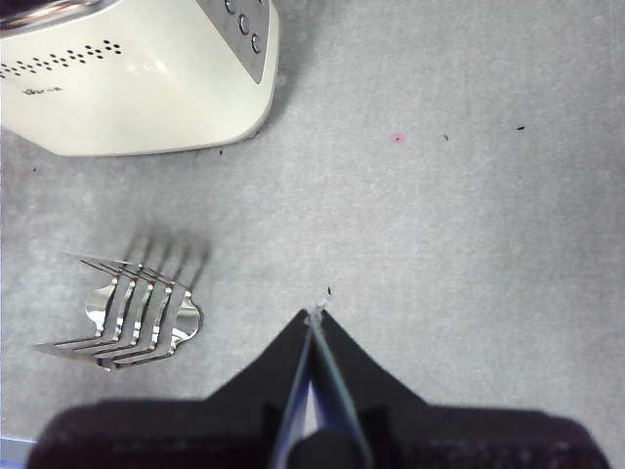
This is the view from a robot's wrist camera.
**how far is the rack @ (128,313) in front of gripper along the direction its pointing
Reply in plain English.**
The approach depth from the fingertips to the rack @ (128,313) is about 8.3 in.

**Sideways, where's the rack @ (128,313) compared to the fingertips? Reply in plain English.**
The side-to-side move that centers the gripper on the rack @ (128,313) is 6.4 in to the left.

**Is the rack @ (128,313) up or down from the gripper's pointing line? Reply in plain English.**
In the end effector's frame, the vertical direction toward the rack @ (128,313) is down.

